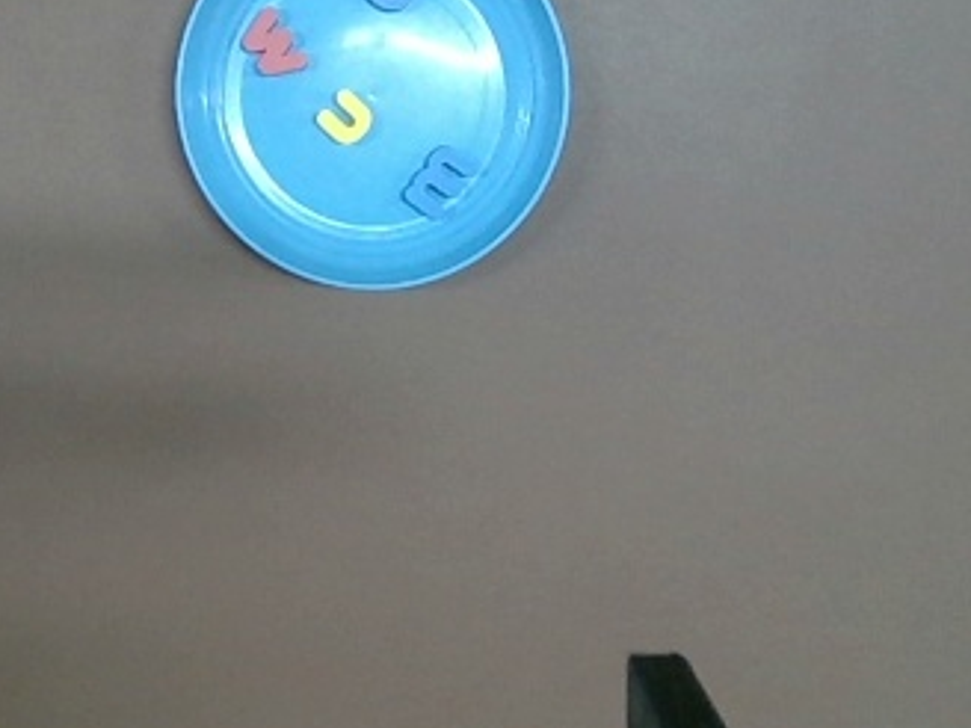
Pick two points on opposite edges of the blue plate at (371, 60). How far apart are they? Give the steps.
Actual size ≈ 19.6 cm
Edge pixels: (176, 91), (566, 91)
Size in the image = 566 - 176 = 390 px
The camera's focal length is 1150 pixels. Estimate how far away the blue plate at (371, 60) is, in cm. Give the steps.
Depth = focal length · actual size / size in the image = 1150 · 19.6 / 390 = 57.8 cm
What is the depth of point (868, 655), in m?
0.637
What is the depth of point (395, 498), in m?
0.623
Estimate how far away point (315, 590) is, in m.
0.629
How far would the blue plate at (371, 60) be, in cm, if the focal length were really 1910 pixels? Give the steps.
Depth = focal length · actual size / size in the image = 1910 · 19.6 / 390 = 96.0 cm
